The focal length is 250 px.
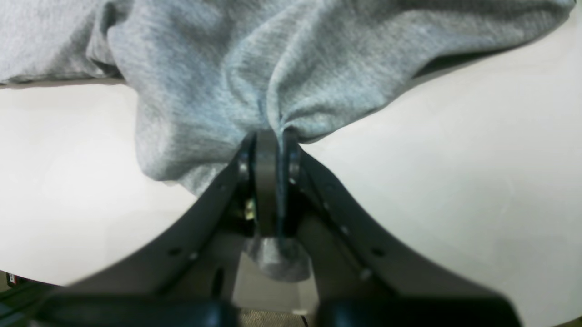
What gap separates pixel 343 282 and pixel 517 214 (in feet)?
0.302

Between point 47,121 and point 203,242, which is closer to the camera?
point 203,242

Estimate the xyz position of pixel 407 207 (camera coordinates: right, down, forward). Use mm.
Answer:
(51, 19, 110)

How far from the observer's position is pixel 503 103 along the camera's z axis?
103 millimetres

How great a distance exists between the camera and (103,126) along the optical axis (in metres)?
0.124

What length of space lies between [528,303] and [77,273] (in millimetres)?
216

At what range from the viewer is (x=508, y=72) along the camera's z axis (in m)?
0.103

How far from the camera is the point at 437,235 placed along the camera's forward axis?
109mm

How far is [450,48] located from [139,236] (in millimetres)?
164

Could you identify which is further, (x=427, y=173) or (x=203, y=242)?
(x=427, y=173)

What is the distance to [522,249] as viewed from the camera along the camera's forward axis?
4.15 inches

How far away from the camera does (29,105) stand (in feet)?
0.418

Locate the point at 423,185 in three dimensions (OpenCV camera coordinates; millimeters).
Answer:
(58, 10, 108)

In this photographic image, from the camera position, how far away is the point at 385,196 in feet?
0.363

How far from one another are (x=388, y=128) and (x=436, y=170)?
0.027m

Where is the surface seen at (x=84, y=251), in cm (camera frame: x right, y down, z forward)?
(-10.6, 4.5, 12.7)

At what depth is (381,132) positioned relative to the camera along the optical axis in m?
0.110

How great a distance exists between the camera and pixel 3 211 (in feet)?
0.434

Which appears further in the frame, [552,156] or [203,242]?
[552,156]

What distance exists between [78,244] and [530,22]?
0.760 ft

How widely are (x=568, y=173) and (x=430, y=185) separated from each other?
0.056 meters
